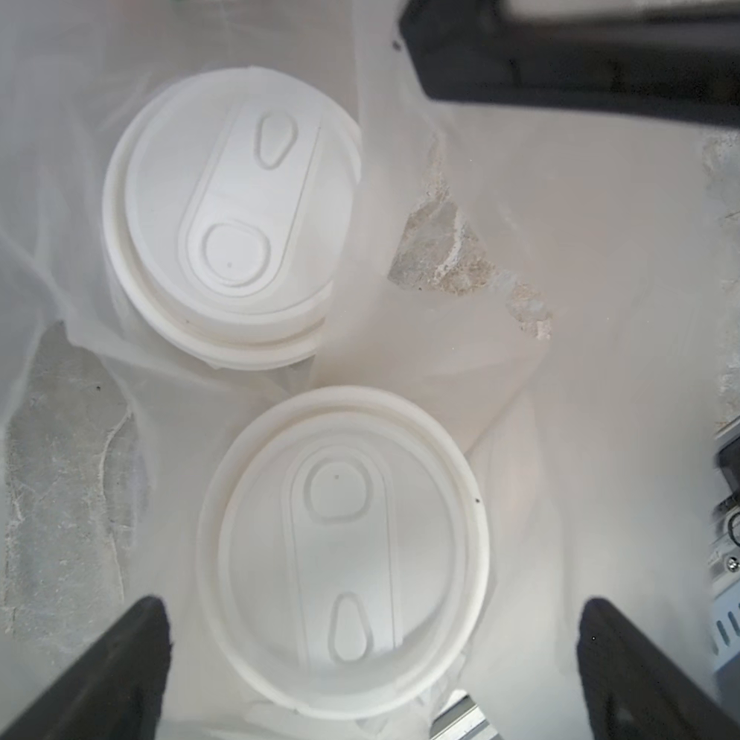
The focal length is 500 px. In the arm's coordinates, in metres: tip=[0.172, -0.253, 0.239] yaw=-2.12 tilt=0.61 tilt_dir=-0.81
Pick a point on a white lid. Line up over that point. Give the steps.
White lid: at (345, 520)
Spot straight below the gripper: (354, 548)
Offset right in the picture ≈ -0.003 m
Offset up in the picture ≈ 0.006 m
Picture right, in the arm's axes = (cos(yaw), sin(yaw)) = (cos(-2.12), sin(-2.12)) = (-0.522, -0.853)
Picture up, in the arm's axes = (-sin(yaw), cos(yaw)) = (0.853, -0.522)
Move = offset right · picture right + offset up · picture up = -0.003 · (-0.522, -0.853) + 0.006 · (0.853, -0.522) = (0.007, -0.001) m
Target = tip + move = (0.172, -0.253) + (0.007, -0.001) = (0.179, -0.254) m
Distance to move = √(0.007² + (-0.001)²) = 0.007 m
Already lined up (within 0.02 m)? 0.007 < 0.02, so yes
